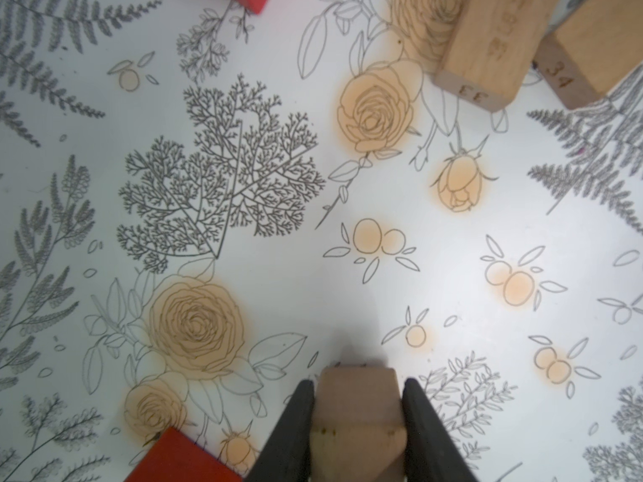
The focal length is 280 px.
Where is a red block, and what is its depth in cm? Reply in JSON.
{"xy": [177, 462], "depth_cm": 11.3}
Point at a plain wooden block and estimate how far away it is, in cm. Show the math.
Position in the image: (508, 10)
Edges: (460, 16), (535, 49)
Size in the image = √((535 − 460)² + (49 − 16)²) = 82 px
Real size ≈ 2.5 cm
Distance from the camera = focal length × real size ÷ size in the image = 280 × 2.5 ÷ 82 = 8.5 cm
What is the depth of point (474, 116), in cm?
10.2
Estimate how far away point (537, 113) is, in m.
0.101
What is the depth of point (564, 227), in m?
0.106
